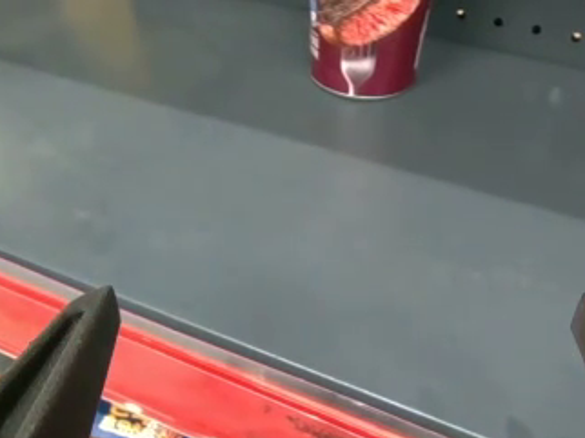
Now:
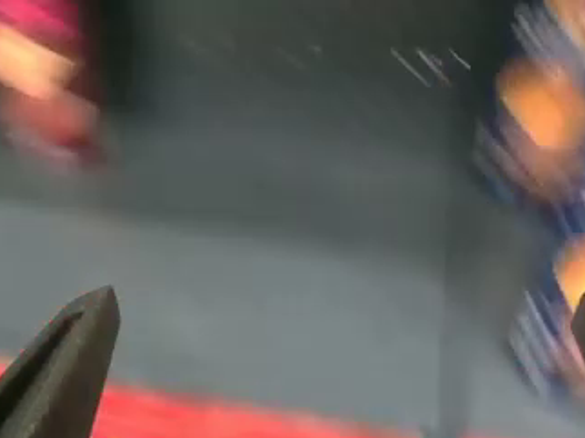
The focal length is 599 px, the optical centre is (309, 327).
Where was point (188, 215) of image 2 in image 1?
[539, 208]
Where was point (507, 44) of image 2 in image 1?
out of view
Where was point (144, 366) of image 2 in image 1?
[543, 429]
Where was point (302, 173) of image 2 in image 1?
out of view
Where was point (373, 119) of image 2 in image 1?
out of view
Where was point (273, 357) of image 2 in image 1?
out of view
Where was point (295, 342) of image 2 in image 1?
out of view
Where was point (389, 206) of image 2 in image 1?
out of view
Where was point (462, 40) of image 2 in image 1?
out of view
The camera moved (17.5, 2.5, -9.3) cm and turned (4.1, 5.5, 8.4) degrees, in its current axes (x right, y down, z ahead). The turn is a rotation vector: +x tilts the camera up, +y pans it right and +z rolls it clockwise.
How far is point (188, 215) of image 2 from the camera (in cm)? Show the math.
Match in image 1: (539, 208)
Lens distortion: small
Without the rotation = (539, 208) rotated by (-4.1, -5.5, -8.4) degrees = (457, 228)
Shift in x = 457 - 188 = 269 px
Pixels from centre = 457 - 309 = 148 px
Depth = (focal length * move right - pixels from centre * move ahead) / shift = (599 * 17.5 - 148 * (-9.3)) / 269 = (10482.5 - (-1376.4)) / 269 = 11858.9 / 269 = 44.1 cm
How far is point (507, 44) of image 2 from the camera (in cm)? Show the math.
Match in image 1: out of view, so can't triangulate
Depth by eye ≈ 45.5 cm
